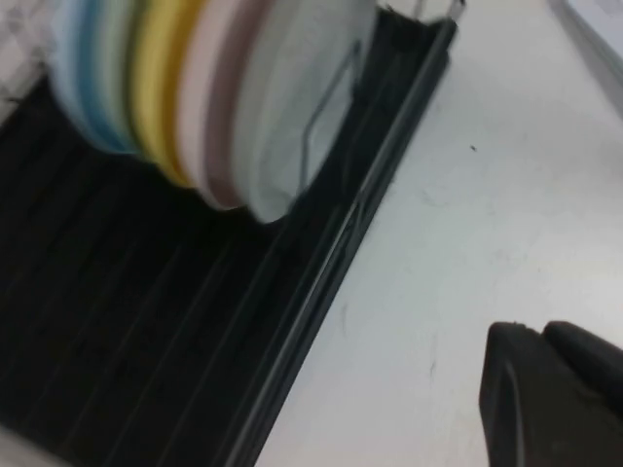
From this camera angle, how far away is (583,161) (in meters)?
0.454

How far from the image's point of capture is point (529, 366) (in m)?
0.096

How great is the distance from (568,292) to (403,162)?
0.155m

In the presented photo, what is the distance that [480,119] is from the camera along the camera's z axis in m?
0.479

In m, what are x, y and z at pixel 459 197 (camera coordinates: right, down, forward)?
(0.112, -0.033, 0.456)

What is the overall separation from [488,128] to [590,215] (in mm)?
102

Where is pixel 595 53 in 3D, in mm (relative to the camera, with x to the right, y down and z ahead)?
(228, -151, 483)

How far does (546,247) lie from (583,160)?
0.257 feet

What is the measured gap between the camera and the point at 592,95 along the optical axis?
0.472m

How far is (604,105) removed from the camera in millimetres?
468

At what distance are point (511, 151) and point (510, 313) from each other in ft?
0.430

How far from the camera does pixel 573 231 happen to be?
0.436 metres

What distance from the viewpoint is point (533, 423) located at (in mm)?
82

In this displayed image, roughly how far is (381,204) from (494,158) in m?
0.096

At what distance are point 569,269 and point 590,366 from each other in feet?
1.171

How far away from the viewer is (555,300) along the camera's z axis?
0.419 metres

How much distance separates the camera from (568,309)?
41.5cm

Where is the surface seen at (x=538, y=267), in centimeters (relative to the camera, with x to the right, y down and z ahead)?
(16.2, 2.0, 42.9)
